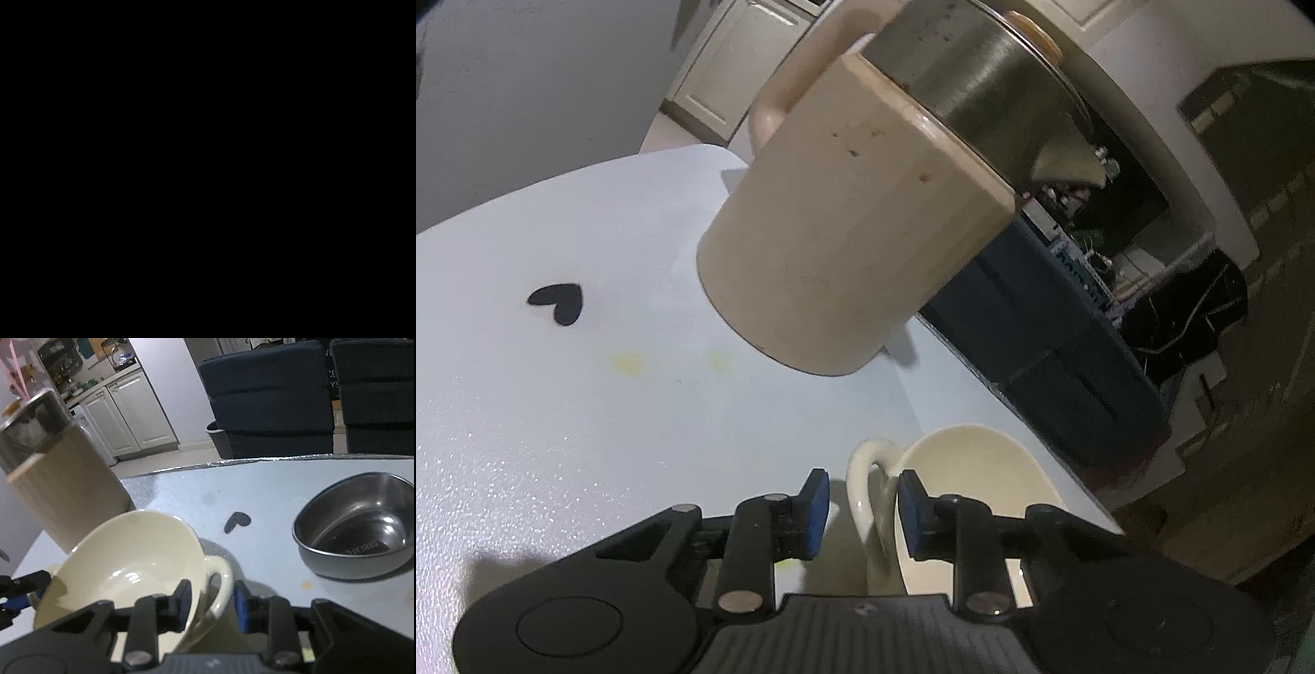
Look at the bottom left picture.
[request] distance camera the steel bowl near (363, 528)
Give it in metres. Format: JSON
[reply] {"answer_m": 0.201}
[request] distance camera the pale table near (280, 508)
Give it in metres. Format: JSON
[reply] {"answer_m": 0.272}
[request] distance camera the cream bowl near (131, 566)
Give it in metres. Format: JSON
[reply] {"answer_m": 0.224}
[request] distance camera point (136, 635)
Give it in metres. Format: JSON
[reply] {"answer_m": 0.064}
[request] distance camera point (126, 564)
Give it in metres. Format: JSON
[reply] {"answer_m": 0.225}
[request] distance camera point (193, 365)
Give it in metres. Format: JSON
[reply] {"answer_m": 1.695}
